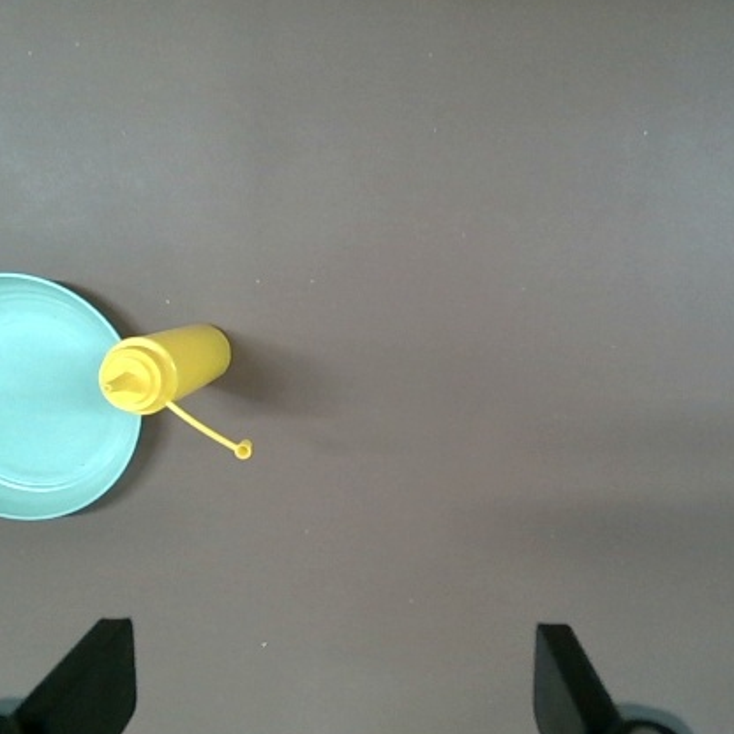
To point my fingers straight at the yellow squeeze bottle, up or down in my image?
up
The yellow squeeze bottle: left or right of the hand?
left
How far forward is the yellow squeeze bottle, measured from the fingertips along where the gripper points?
9.6 inches
